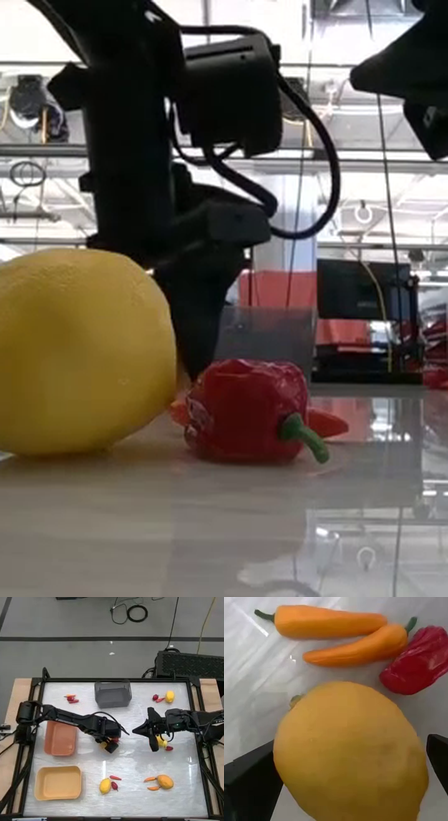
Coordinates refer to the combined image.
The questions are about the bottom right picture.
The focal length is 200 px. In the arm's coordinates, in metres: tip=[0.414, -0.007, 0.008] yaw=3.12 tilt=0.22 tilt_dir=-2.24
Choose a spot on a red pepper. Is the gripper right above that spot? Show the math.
Red pepper: at (421, 659)
Going straight down, the gripper lands at: (357, 746)
Gap right in the picture ≈ 0.025 m
Gap up in the picture ≈ 0.045 m
Picture right, in the arm's axes = (cos(yaw), sin(yaw)) = (cos(3.12), sin(3.12)) = (-1.000, 0.022)
Picture up, in the arm's axes = (-sin(yaw), cos(yaw)) = (-0.022, -1.000)
Move = gap right * picture right + gap up * picture up = 0.025 * (-1.000, 0.022) + 0.045 * (-0.022, -1.000) = (-0.026, -0.044) m
Goal = tip + move = (0.414, -0.007) + (-0.026, -0.044) = (0.388, -0.051) m
Length of the move = sqrt((-0.026)^2 + (-0.044)^2) = 0.051 m
Lined up (within 0.02 m)? 0.051 >= 0.02, so no
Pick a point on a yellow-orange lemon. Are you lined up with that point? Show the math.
Yellow-orange lemon: at (349, 752)
Going straight down, the gripper lands at: (357, 746)
Gap right in the picture ≈ -0.011 m
Gap up in the picture ≈ 0.012 m, after correcting for the viewing angle (in raw pixels, the point is below the landing spot)
Picture right, in the arm's axes = (cos(yaw), sin(yaw)) = (cos(3.12), sin(3.12)) = (-1.000, 0.022)
Picture up, in the arm's axes = (-sin(yaw), cos(yaw)) = (-0.022, -1.000)
Move = gap right * picture right + gap up * picture up = -0.011 * (-1.000, 0.022) + 0.012 * (-0.022, -1.000) = (0.011, -0.012) m
Goal = tip + move = (0.414, -0.007) + (0.011, -0.012) = (0.425, -0.019) m
Length of the move = sqrt(0.011^2 + (-0.012)^2) = 0.016 m
Lined up (within 0.02 m)? 0.016 < 0.02, so yes
